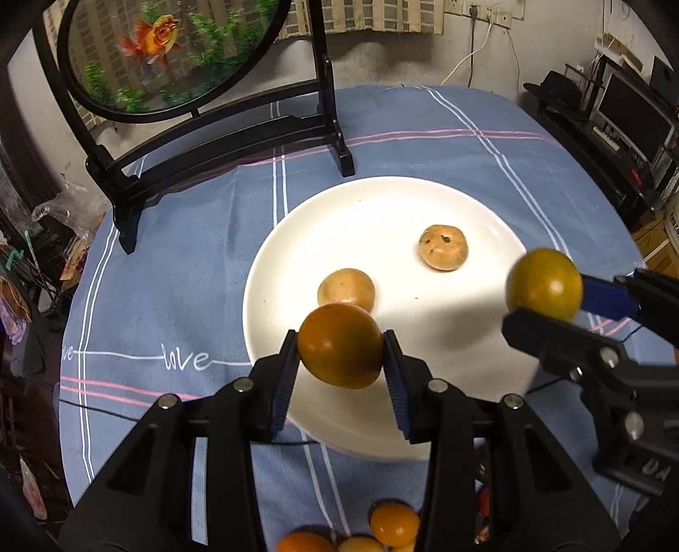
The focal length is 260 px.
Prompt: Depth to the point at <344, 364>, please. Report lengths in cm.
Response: 9.8 centimetres

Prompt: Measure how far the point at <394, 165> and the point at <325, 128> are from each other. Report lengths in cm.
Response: 10.9 centimetres

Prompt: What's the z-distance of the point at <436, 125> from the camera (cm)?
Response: 34.0 centimetres

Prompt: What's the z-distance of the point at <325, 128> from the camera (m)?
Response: 0.322 metres

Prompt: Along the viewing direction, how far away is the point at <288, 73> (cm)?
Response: 73.2 centimetres

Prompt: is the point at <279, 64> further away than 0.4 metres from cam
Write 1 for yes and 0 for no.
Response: 1

